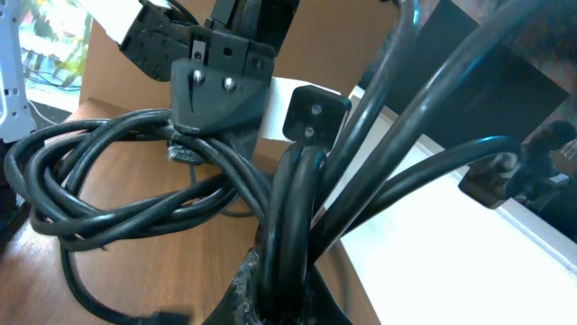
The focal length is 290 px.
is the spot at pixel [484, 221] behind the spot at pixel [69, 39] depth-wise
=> no
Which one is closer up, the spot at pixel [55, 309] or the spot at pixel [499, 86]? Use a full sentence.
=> In this photo, of the spot at pixel [55, 309] and the spot at pixel [499, 86], the one closer to the camera is the spot at pixel [55, 309].
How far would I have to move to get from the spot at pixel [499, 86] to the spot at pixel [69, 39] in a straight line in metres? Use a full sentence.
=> The actual distance between the spot at pixel [499, 86] and the spot at pixel [69, 39] is close to 2.915 meters.
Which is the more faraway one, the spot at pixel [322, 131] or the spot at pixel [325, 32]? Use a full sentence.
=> For the spot at pixel [322, 131] versus the spot at pixel [325, 32], the deeper object is the spot at pixel [325, 32].
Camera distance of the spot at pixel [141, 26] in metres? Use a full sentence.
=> The spot at pixel [141, 26] is at a depth of 0.278 meters.
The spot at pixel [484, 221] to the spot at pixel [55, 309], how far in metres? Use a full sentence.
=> From the spot at pixel [484, 221] to the spot at pixel [55, 309] it is 0.719 meters.
